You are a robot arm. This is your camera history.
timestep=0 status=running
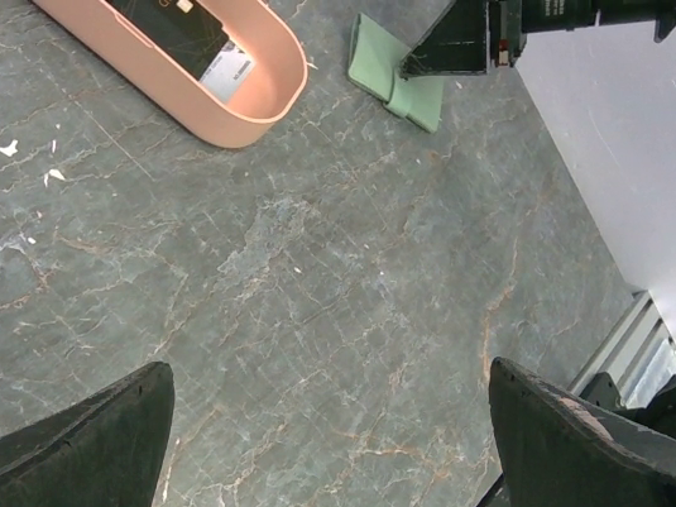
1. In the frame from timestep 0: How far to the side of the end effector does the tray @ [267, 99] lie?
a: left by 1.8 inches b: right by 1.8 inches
a
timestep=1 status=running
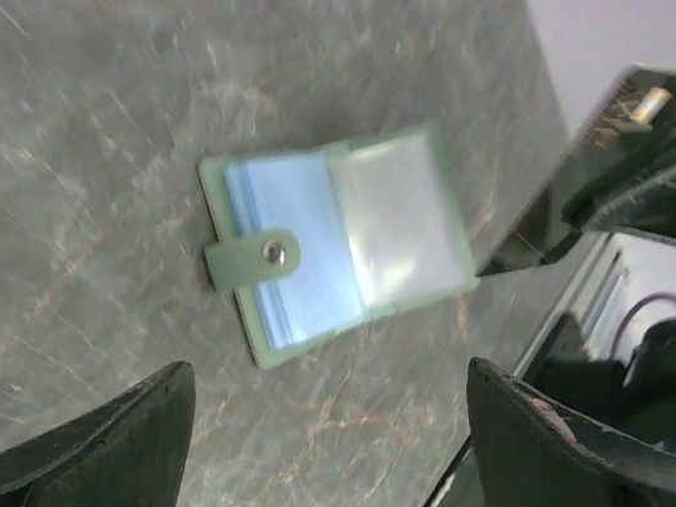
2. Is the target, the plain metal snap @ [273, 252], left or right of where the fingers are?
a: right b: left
b
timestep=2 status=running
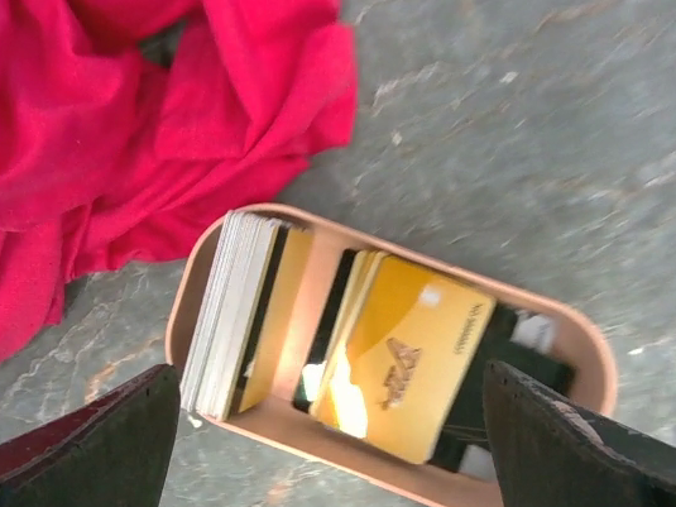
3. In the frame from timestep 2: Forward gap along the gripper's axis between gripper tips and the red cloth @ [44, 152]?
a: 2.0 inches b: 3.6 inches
b
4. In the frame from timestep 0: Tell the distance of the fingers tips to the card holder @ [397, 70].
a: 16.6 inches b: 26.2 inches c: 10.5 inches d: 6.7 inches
a
